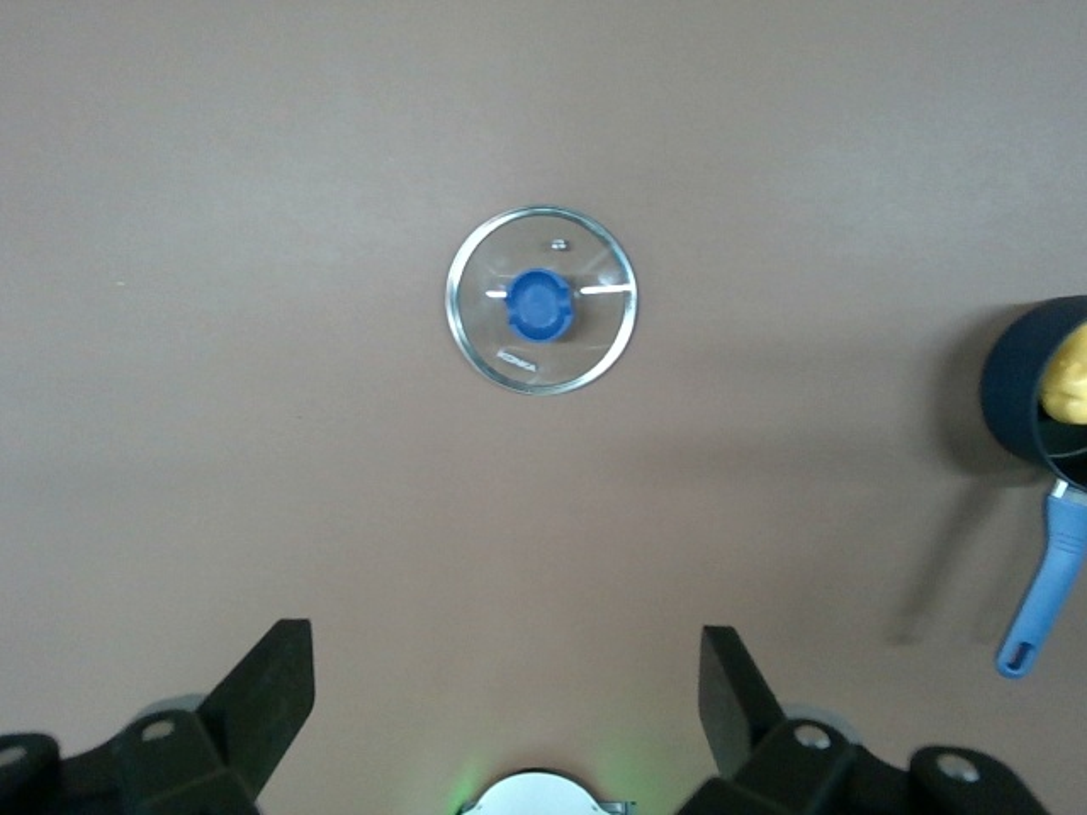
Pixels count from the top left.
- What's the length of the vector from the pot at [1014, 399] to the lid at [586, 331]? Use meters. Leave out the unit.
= 0.373
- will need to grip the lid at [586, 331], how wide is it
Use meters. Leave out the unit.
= 0.177
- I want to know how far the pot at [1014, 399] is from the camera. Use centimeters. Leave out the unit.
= 55.8
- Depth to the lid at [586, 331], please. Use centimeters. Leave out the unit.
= 61.5
